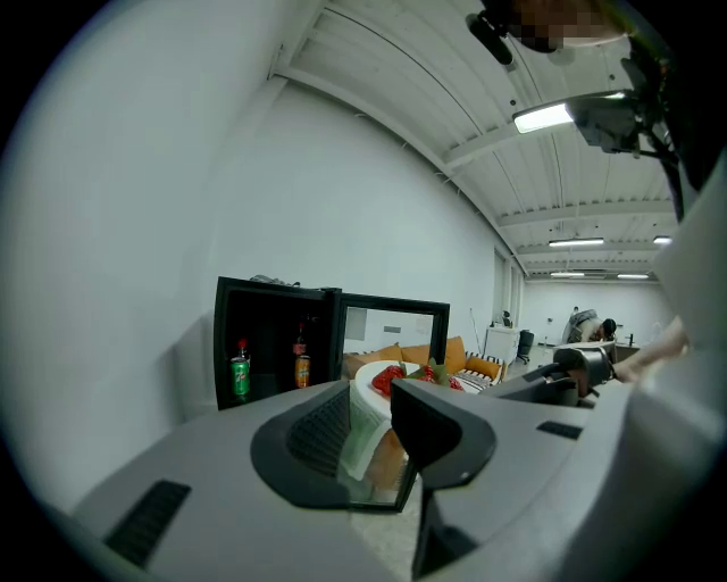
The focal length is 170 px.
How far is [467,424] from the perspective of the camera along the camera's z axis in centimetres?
4.9

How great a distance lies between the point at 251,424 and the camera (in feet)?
0.16

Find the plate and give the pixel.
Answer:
(367, 387)

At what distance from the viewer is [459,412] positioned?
5.8 cm

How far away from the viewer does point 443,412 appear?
6.1 centimetres
